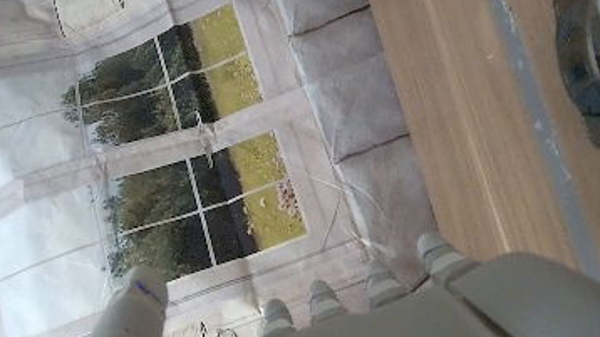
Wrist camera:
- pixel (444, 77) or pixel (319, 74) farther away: pixel (319, 74)
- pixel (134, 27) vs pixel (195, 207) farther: pixel (134, 27)
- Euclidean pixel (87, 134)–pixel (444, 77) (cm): 46
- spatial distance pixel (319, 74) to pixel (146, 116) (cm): 25
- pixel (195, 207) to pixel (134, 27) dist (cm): 29
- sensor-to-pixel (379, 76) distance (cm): 55
